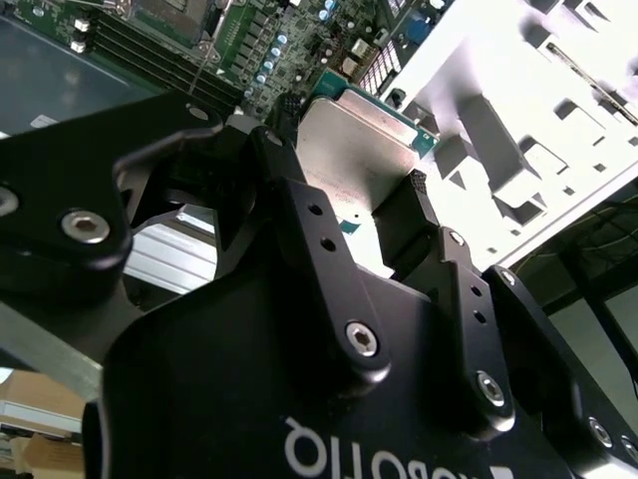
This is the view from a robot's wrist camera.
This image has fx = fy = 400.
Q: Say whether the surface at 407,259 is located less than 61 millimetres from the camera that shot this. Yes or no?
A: no
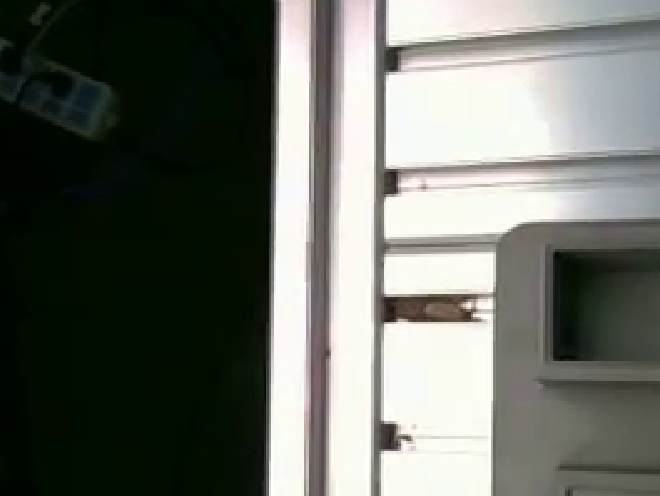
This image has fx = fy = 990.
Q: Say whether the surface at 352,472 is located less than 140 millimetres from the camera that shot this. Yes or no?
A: no
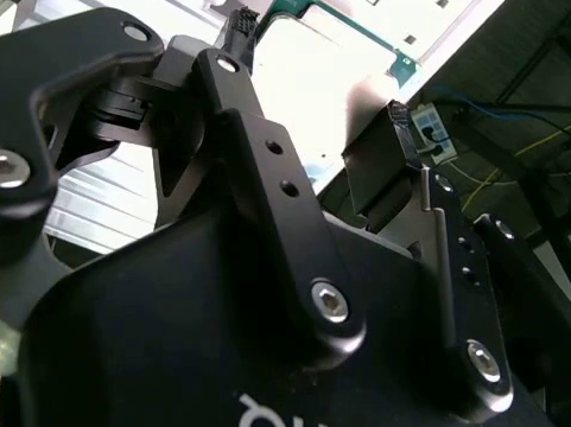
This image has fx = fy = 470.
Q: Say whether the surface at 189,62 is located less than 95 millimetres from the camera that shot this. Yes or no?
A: no
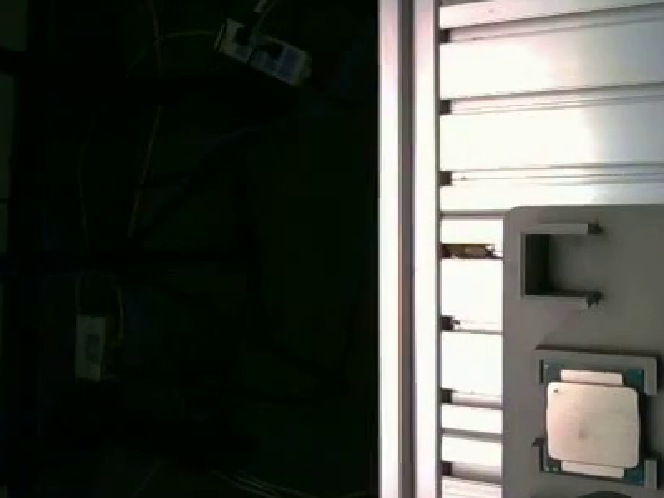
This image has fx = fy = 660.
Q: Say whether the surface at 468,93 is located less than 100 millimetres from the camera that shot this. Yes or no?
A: no
